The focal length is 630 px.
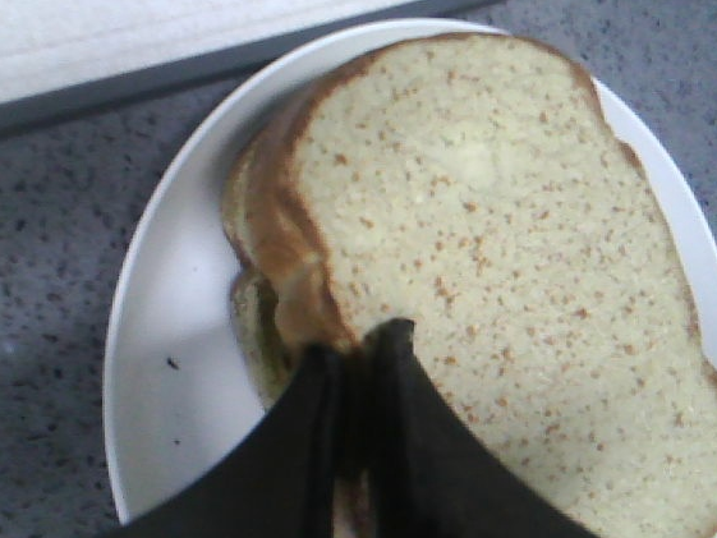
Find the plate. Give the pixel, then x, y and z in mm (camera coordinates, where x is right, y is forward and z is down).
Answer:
[168,348], at (-44, 145, 18)

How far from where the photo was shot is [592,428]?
0.477ft

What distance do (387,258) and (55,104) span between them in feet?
0.267

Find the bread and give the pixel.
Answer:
(506,271)

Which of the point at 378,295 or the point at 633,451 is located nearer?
the point at 378,295

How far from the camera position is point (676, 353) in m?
0.156

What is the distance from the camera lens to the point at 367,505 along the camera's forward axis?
0.374 ft

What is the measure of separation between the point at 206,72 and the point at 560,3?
0.125m

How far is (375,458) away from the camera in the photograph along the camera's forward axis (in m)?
0.108

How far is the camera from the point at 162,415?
0.466 ft

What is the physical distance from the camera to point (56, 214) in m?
0.144

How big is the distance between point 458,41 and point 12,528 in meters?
0.141

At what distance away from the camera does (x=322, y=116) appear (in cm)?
12.6

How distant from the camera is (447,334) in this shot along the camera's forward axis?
137 mm

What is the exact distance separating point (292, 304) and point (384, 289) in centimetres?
1.9

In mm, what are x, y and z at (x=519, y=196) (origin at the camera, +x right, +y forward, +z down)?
(37, 142, -17)

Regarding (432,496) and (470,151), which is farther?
(470,151)

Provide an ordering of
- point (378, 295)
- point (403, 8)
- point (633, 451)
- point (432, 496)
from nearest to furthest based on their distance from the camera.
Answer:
point (432, 496), point (378, 295), point (633, 451), point (403, 8)

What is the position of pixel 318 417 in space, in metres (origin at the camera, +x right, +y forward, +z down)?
(-0.006, 0.093, 0.022)
